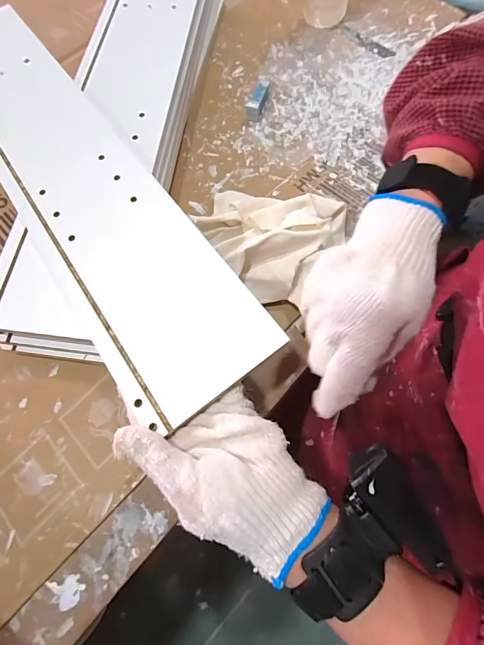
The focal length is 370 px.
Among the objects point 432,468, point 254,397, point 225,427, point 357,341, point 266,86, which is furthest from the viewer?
point 266,86

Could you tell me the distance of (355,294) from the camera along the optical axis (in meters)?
0.230

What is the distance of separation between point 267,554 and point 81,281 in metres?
0.235

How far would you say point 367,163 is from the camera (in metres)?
0.421

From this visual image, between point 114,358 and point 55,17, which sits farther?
point 55,17

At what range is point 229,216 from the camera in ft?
1.187

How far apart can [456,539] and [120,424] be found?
27.0 cm

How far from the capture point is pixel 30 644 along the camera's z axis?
299mm

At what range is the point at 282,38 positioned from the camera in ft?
1.597

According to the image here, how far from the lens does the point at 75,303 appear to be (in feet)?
0.991

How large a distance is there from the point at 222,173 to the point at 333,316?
26.4 centimetres

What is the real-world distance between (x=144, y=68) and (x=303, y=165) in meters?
0.283

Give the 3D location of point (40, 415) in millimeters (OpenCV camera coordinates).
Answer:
(-185, 83, 340)

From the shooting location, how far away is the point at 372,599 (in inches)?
8.63

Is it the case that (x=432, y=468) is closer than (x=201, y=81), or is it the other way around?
(x=432, y=468)

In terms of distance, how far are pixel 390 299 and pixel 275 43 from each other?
18.20 inches

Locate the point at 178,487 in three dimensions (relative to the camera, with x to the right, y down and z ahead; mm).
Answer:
(-39, 97, 233)

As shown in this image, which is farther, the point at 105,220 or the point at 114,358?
the point at 105,220

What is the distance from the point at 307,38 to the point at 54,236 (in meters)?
0.458

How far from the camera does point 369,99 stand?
1.484 ft

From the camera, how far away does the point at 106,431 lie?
0.337 meters

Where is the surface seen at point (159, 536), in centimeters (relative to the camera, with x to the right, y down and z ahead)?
(-6.8, 17.2, 31.9)

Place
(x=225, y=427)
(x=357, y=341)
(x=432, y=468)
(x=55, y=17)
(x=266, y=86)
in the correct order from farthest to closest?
(x=55, y=17)
(x=266, y=86)
(x=432, y=468)
(x=225, y=427)
(x=357, y=341)
